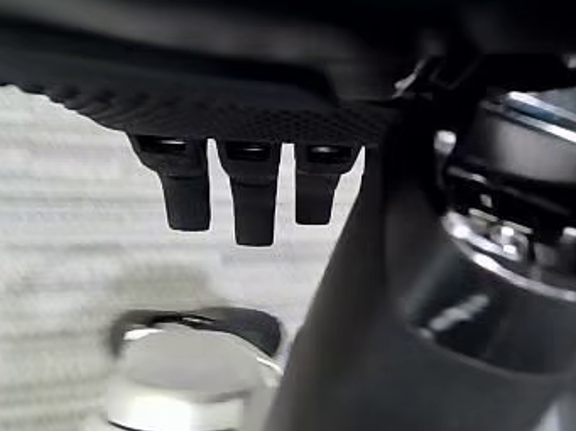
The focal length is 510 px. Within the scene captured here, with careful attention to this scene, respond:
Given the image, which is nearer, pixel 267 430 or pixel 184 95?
pixel 184 95

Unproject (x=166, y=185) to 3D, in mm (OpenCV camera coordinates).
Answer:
(-34, -8, 146)

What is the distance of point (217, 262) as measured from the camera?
61.7cm

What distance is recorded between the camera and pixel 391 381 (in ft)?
0.227

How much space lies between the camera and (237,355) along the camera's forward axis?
0.305 m

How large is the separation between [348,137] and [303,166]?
0.051 meters

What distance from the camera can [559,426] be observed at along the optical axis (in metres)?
0.522

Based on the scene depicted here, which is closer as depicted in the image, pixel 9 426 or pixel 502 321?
pixel 502 321

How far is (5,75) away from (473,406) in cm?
7.3

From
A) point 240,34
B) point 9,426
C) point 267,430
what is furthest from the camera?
point 9,426

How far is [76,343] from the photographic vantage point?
0.560m

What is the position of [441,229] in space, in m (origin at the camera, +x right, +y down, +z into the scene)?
(0.018, 0.002, 0.060)

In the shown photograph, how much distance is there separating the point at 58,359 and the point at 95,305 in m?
0.065

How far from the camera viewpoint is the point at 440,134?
0.213 ft

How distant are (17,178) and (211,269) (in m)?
0.227

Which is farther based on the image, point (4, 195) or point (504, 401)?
point (4, 195)

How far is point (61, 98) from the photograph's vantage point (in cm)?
7.3

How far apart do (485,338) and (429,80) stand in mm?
32

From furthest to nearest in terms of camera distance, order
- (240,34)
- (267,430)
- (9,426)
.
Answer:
(9,426)
(267,430)
(240,34)

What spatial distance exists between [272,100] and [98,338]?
55.9 cm

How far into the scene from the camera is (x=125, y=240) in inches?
23.23

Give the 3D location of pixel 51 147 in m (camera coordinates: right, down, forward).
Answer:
(-0.258, -0.073, 0.584)

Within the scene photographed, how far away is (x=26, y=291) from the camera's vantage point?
554 millimetres
